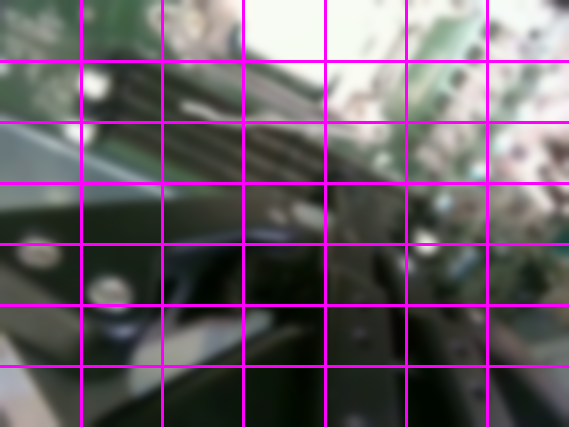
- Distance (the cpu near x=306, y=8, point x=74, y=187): 11 cm.
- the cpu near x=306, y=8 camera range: 18 cm.
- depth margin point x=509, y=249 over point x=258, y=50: 5 cm.
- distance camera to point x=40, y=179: 19 cm.
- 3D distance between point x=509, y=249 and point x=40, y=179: 21 cm.
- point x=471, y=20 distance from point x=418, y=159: 6 cm.
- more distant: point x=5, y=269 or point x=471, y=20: Point x=471, y=20.
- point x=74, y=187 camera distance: 20 cm.
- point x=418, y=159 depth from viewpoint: 20 cm.
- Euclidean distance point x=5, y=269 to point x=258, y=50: 14 cm.
